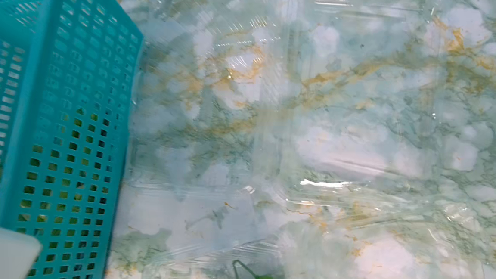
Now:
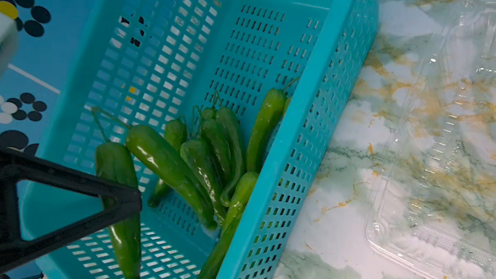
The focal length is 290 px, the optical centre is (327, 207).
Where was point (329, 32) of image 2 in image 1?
[43, 40]
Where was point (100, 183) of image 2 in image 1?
moved
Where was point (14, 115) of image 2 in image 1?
out of view
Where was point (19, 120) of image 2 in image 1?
out of view
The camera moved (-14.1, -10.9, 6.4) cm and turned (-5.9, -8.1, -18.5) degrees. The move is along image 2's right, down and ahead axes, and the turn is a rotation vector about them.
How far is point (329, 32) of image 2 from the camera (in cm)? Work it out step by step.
Same point in image 1: (43, 40)
Lens distortion: small, but non-square pixels can throw off triangulation
Depth by eye ≈ 17.6 cm
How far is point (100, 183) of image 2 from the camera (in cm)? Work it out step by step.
Same point in image 1: it moved, so can't triangulate
Depth by eye ≈ 18.9 cm
